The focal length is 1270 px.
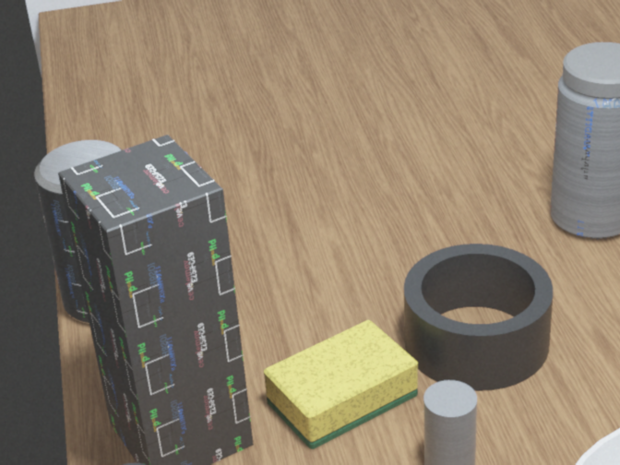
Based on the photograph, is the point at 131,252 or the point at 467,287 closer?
the point at 131,252

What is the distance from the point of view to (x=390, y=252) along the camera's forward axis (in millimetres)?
972

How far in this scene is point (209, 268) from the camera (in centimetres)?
72.0

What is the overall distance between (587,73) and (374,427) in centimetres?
29.4

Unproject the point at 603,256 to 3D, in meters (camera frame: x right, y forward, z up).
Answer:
(0.220, 0.953, -0.018)

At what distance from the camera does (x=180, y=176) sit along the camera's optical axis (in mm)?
709

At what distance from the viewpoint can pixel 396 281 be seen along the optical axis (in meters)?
0.942

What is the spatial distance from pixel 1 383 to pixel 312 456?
124.2cm

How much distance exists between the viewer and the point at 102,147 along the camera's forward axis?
88.8cm

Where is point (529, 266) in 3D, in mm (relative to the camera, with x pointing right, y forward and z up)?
(150, 870, -23)

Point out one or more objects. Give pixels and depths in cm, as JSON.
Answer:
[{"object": "jar", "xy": [600, 139], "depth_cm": 91.2}, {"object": "sponge", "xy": [340, 384], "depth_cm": 81.0}, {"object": "cylinder", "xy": [449, 423], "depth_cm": 75.0}]

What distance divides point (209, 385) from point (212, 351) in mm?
25

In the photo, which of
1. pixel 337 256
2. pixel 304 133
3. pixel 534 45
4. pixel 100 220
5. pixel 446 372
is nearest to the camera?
pixel 100 220

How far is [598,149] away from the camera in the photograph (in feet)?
3.008

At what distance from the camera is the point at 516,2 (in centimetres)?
130.4

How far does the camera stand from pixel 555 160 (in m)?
0.954

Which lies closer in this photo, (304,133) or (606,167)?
(606,167)

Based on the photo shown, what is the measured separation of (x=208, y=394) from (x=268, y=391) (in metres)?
0.072
